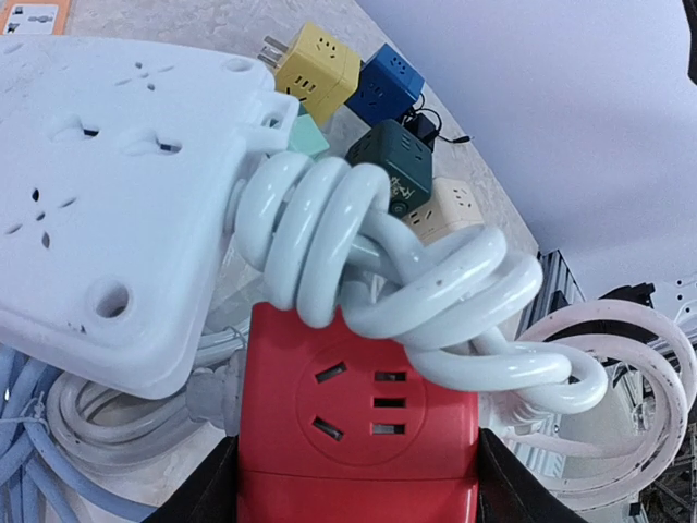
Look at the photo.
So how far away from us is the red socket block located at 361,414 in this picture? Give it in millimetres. 83 mm.
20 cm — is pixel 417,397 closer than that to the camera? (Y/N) Y.
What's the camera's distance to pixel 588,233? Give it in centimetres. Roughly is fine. 58 cm.
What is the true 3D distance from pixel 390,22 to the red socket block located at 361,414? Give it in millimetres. 616 mm.
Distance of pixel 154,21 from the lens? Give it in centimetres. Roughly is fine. 25 cm.
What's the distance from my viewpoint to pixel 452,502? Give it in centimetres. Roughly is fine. 7 cm.
